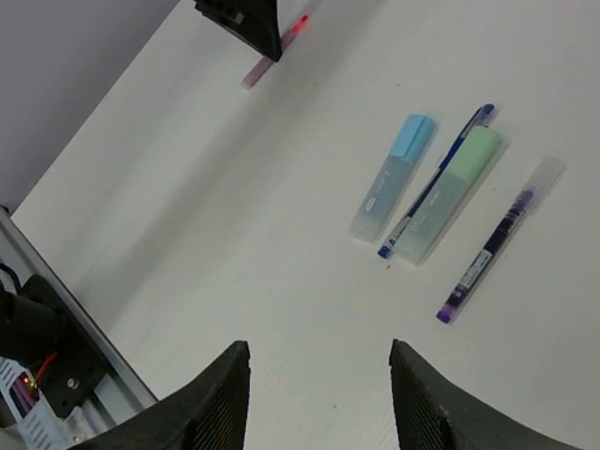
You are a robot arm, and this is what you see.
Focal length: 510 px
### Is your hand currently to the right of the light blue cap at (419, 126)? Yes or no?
no

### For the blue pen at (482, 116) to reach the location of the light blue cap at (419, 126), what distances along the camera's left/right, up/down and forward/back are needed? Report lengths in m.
0.047 metres left, then 0.005 metres down, then 0.013 metres forward

